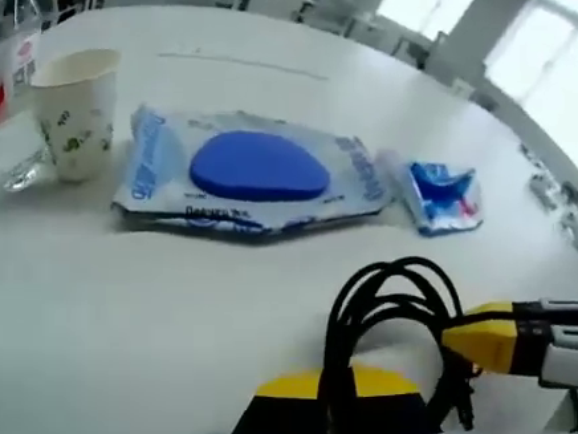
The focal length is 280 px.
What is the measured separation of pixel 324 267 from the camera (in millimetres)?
185

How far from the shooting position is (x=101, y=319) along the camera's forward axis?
0.119 metres

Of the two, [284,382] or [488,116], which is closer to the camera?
[284,382]

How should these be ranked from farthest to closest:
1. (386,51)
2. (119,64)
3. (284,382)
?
(386,51)
(119,64)
(284,382)

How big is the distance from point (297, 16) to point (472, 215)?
3.114m

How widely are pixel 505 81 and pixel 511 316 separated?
8.976 feet

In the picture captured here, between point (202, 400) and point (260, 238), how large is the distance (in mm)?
107

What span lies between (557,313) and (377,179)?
0.592 feet

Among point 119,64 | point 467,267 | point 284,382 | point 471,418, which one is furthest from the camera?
point 119,64

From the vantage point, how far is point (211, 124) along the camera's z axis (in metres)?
0.232

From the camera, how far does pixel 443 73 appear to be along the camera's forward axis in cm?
112.8

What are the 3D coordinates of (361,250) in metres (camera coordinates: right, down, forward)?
(0.054, 0.025, 0.206)

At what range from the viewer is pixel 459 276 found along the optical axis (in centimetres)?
22.3

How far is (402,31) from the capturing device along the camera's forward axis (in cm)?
268.7

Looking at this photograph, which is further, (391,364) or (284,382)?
(391,364)

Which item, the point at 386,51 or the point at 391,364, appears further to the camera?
the point at 386,51

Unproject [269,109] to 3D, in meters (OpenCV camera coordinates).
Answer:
(-0.024, -0.123, 0.308)

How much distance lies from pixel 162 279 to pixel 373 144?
0.283m

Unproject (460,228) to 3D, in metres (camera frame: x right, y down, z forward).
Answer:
(0.190, 0.009, 0.272)

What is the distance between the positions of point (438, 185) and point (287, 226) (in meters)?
0.180

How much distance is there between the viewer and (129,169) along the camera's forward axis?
6.49 inches

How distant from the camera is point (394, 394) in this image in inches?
2.83

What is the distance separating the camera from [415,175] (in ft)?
0.827
